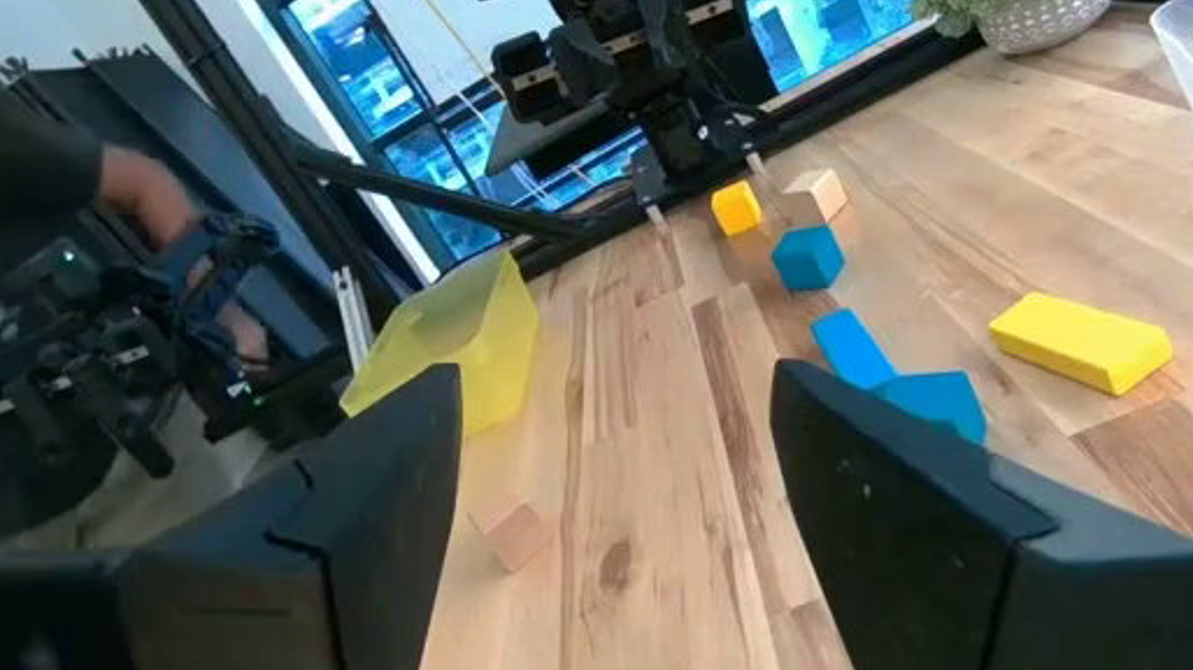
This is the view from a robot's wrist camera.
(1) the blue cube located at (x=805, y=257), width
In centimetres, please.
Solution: ~4.0cm
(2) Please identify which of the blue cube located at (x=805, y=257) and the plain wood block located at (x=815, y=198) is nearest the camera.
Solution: the blue cube
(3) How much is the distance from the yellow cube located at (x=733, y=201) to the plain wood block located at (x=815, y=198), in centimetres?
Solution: ~7.8cm
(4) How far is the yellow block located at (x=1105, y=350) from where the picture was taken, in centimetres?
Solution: ~29.8cm
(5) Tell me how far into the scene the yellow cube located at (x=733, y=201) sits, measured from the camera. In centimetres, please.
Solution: ~61.1cm
